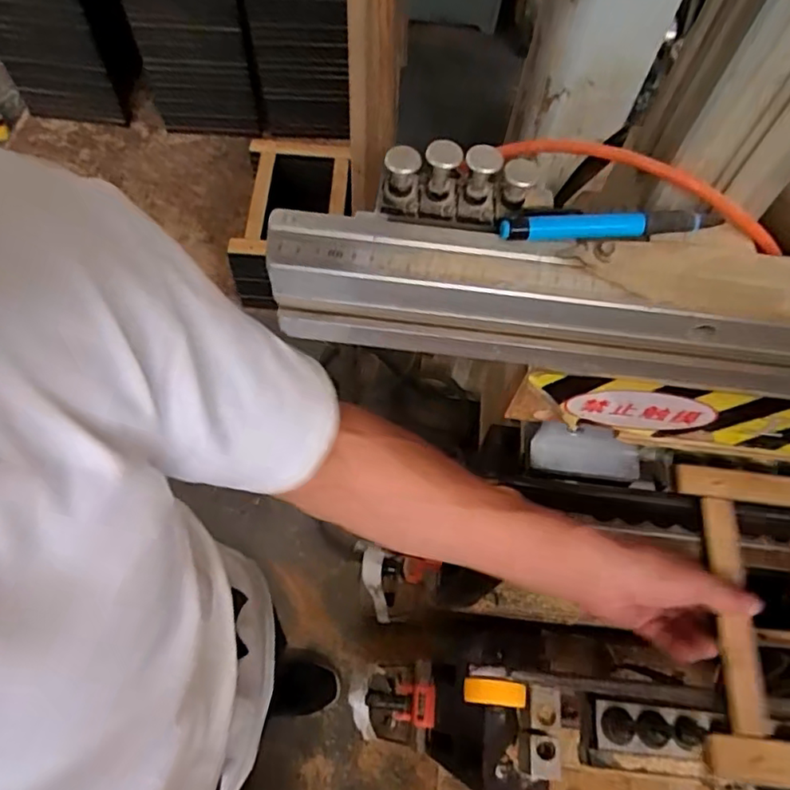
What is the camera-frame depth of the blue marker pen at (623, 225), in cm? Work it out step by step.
Edges: (496, 229), (721, 222)
Real size parallel to the image plane ≈ 12.4 cm
Size in pixels = sqrt((721 - 496)^2 + (229 - 222)^2) = 225 px
Focal length ≈ 580 px
Distance from the camera = focal length * real size / size in pixels = 580 * 12.4 / 225 = 32.0 cm
